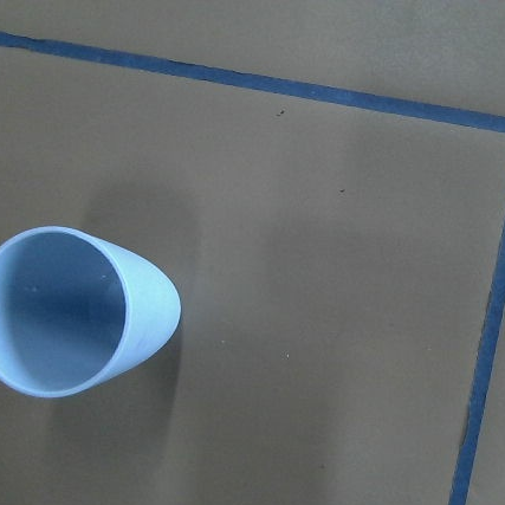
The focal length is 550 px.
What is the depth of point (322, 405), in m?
0.345
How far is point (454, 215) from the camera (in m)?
0.343
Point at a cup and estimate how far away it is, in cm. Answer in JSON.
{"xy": [71, 308], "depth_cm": 32.9}
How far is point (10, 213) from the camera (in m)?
0.362
